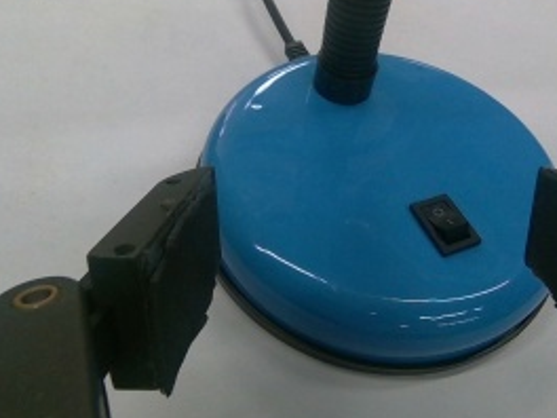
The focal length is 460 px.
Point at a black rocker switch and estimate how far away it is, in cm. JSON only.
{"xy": [452, 235], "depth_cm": 14.3}
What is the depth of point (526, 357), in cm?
15.0
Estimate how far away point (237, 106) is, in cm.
17.4
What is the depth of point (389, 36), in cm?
26.3
